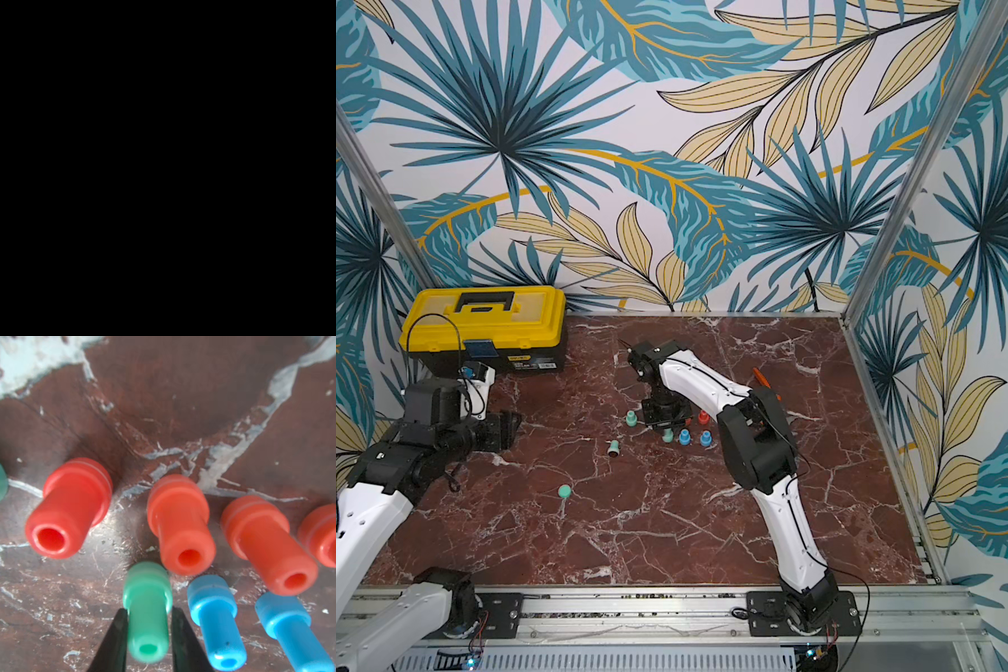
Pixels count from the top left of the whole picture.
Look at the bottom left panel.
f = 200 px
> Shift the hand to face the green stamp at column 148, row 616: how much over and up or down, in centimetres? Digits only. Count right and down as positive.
-0.1, -0.9
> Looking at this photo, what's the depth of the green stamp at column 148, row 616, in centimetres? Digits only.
8.7
